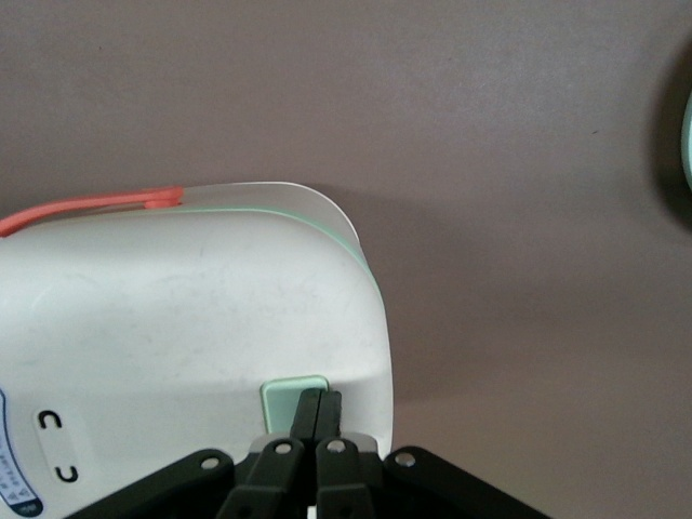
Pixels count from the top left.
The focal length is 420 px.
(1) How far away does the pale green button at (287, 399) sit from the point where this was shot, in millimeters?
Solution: 154
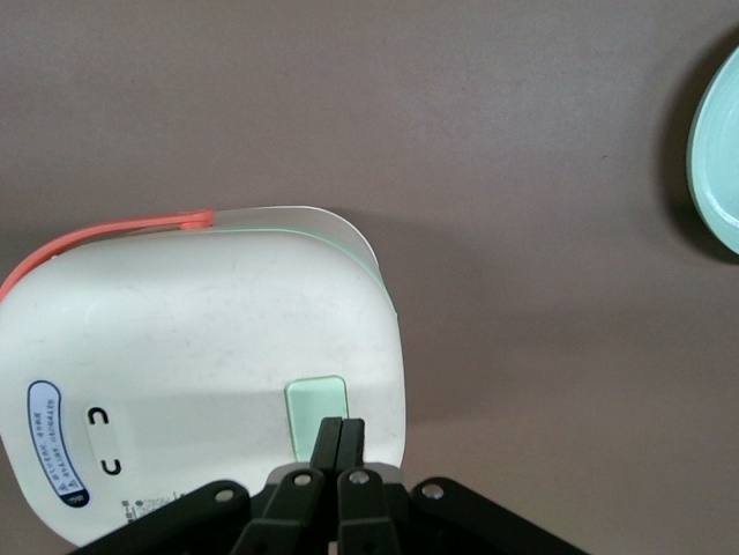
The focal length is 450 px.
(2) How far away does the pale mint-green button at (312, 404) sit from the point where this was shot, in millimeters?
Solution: 187
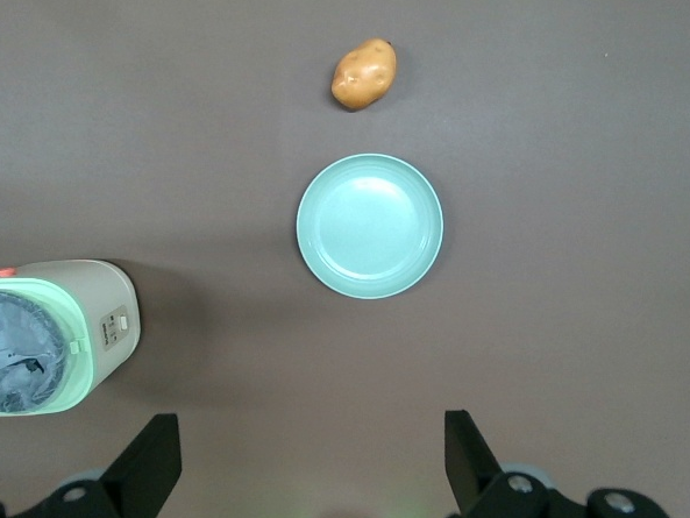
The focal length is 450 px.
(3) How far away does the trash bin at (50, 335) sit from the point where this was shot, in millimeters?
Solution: 475
